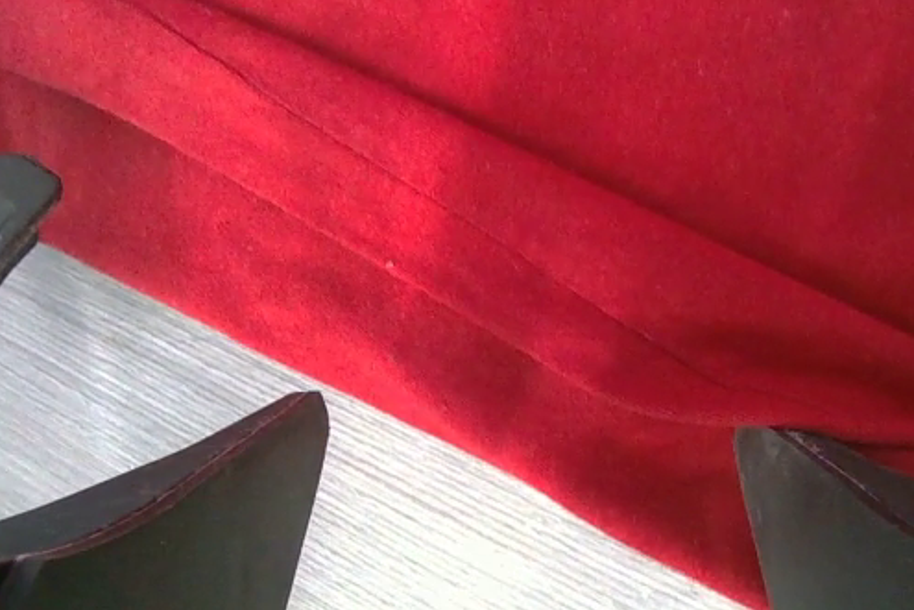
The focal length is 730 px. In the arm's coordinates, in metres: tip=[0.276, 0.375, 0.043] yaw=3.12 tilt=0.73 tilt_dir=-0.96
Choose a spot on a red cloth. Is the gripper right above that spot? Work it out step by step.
Red cloth: pixel (597, 180)
Where the gripper would land: (559, 394)
Offset right in the image ~ 0.005 m
Offset up in the image ~ 0.047 m
Image right, in the arm's axes = (cos(yaw), sin(yaw)) = (cos(3.12), sin(3.12)) = (-1.000, 0.022)
Image up, in the arm's axes = (-sin(yaw), cos(yaw)) = (-0.022, -1.000)
Move = offset right * image right + offset up * image up = 0.005 * (-1.000, 0.022) + 0.047 * (-0.022, -1.000) = (-0.006, -0.047) m
Goal = tip + move = (0.276, 0.375) + (-0.006, -0.047) = (0.270, 0.328) m
Distance to move = sqrt((-0.006)**2 + (-0.047)**2) = 0.047 m
Lined up (within 0.02 m)? 0.047 >= 0.02, so no
